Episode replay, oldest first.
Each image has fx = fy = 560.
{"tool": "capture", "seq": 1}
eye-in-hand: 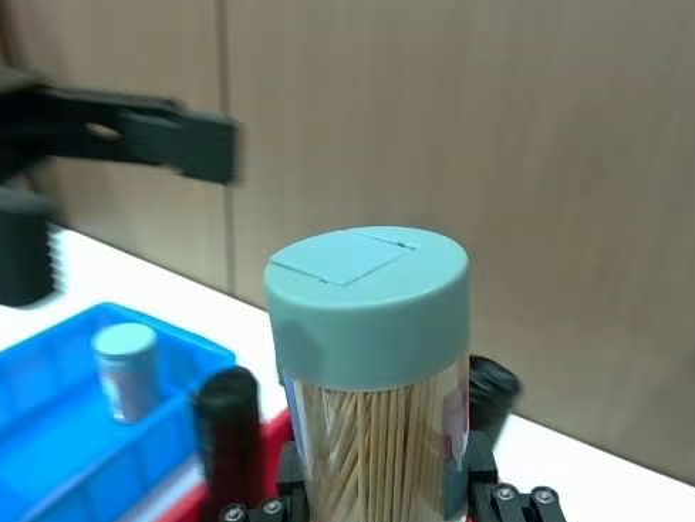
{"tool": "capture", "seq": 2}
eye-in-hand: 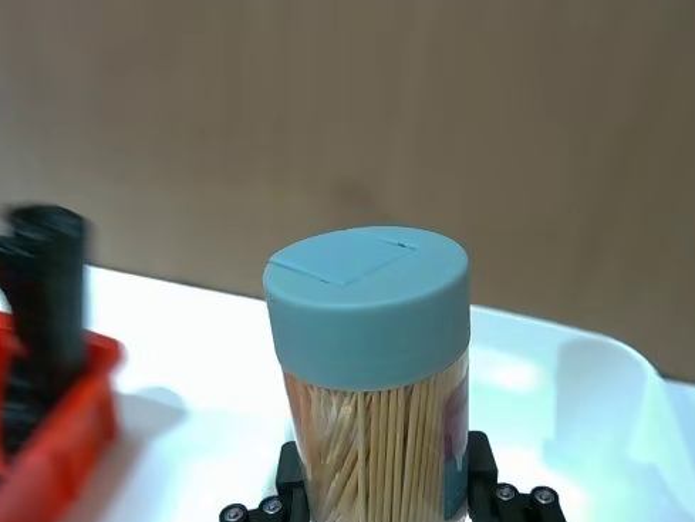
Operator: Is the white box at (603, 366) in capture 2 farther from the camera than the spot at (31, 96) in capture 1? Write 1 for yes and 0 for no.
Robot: 1
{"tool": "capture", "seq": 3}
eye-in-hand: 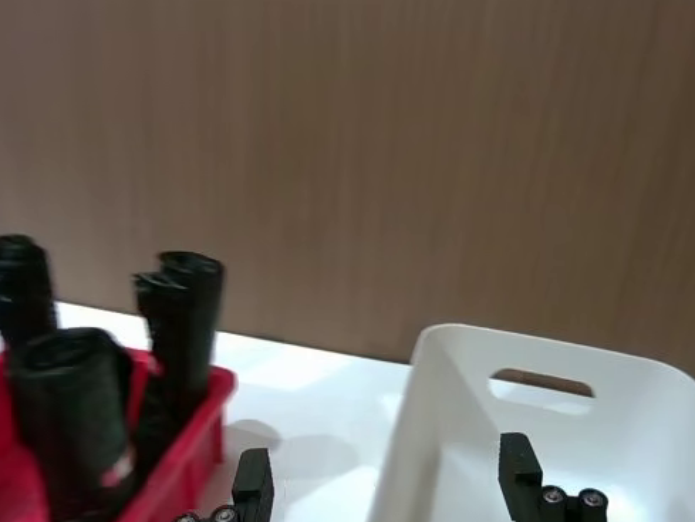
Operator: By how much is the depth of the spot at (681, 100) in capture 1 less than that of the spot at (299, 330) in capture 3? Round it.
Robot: 0.19 m.
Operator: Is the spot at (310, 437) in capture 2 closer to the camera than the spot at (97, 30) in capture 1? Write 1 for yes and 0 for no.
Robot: 1
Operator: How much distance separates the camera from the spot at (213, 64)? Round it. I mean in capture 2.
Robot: 0.43 m.
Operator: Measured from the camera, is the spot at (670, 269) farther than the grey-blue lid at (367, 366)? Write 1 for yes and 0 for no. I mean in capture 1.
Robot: 1
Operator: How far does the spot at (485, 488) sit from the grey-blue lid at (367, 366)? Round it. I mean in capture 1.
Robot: 0.06 m.
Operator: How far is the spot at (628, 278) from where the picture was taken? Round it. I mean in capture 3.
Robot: 0.50 m.
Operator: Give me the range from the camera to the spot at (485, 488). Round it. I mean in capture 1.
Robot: 0.14 m.
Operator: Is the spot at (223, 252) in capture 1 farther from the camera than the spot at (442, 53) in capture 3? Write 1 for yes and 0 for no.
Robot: 1
